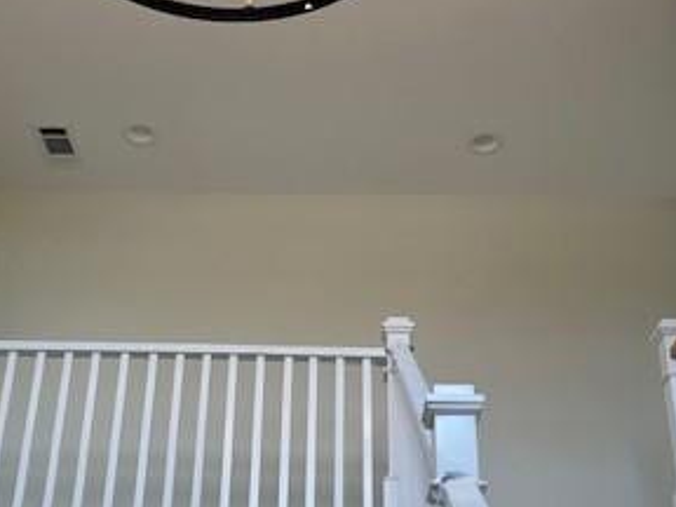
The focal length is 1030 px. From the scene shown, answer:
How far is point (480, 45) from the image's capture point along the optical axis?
4.83 meters

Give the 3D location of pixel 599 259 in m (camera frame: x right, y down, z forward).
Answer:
(1.45, 0.04, 5.80)

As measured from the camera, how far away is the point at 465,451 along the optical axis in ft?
7.03

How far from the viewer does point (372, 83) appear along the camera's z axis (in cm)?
503

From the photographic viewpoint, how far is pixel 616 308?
566cm

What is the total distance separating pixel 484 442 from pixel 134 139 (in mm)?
2413

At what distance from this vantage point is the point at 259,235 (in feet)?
19.1

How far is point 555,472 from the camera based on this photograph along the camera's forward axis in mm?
5202

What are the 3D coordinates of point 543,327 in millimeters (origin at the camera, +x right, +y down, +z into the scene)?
(1106, 407, 5595)

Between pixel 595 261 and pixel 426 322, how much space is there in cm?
102

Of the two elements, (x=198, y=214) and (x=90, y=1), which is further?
(x=198, y=214)

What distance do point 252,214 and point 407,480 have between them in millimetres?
3101

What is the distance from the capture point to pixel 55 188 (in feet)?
19.2

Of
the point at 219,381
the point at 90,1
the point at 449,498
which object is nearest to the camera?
the point at 449,498

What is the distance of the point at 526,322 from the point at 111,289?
89.7 inches

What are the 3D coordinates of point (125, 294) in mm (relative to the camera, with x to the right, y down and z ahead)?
(-1172, 229, 5616)

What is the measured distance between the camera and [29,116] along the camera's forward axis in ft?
17.2

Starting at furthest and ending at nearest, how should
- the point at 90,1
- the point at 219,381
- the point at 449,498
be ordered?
1. the point at 219,381
2. the point at 90,1
3. the point at 449,498

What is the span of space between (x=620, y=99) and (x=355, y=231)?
157 centimetres

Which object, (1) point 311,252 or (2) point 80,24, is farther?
(1) point 311,252

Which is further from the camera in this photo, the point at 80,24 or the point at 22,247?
the point at 22,247

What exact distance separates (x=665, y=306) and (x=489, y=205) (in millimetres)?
1110

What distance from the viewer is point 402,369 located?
3.33 meters
